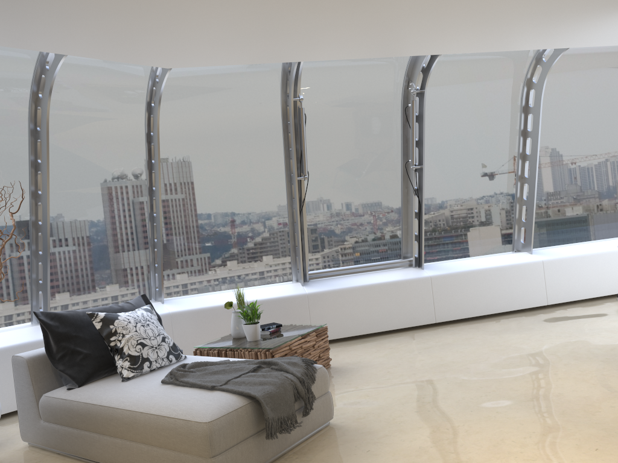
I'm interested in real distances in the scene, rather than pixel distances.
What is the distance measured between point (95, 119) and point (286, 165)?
2.10 meters

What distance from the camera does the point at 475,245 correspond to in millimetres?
7143

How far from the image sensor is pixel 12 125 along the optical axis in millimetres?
4888

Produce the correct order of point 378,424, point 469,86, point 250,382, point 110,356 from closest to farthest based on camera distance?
point 250,382, point 378,424, point 110,356, point 469,86

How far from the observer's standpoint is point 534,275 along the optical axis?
678cm

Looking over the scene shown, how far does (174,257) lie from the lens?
626cm

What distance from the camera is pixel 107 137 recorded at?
18.1 feet

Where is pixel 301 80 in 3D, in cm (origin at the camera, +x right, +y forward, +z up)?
(-8, 594, 168)

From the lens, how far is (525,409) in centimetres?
358

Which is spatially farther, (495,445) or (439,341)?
(439,341)

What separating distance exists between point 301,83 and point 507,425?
4102 mm

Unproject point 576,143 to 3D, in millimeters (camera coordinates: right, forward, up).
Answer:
(3544, 7086, 1163)

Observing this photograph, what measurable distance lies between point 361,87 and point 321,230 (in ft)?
5.79

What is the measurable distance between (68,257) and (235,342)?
2.07 m

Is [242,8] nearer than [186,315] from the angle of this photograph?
Yes

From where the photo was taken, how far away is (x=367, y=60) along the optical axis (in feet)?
19.4

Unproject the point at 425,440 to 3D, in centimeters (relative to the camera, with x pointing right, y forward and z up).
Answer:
(71, 327, -128)

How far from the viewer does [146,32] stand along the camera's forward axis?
12.6 ft

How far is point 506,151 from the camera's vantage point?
688 centimetres

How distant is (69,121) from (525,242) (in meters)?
5.67

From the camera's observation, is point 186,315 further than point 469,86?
No

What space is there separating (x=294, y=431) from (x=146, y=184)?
3.58 meters

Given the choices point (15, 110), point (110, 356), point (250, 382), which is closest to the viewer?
point (250, 382)
